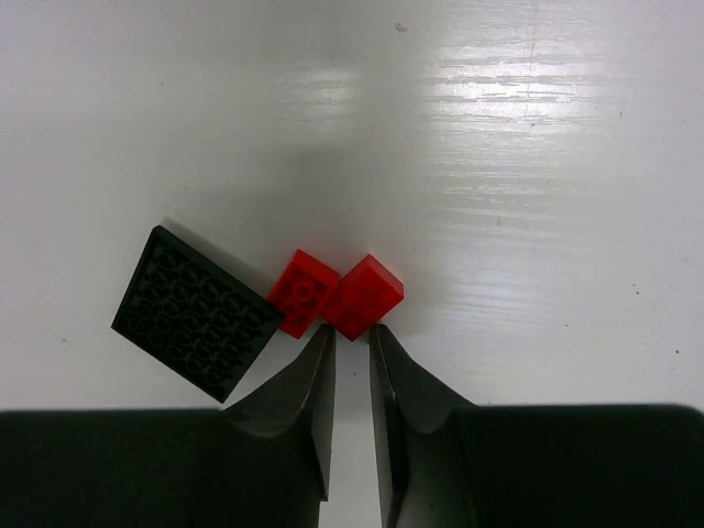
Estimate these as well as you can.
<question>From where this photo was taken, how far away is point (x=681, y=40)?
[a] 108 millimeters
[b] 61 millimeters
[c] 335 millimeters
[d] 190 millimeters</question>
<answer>a</answer>
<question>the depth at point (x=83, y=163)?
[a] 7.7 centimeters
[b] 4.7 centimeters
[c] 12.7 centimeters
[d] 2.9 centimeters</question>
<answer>c</answer>
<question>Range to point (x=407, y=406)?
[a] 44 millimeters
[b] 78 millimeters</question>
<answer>b</answer>
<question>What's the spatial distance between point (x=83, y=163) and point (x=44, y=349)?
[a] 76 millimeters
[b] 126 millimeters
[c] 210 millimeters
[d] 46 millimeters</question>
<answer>a</answer>
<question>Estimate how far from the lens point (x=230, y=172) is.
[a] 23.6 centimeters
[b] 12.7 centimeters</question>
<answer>b</answer>
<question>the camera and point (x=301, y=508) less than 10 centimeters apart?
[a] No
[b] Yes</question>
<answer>b</answer>
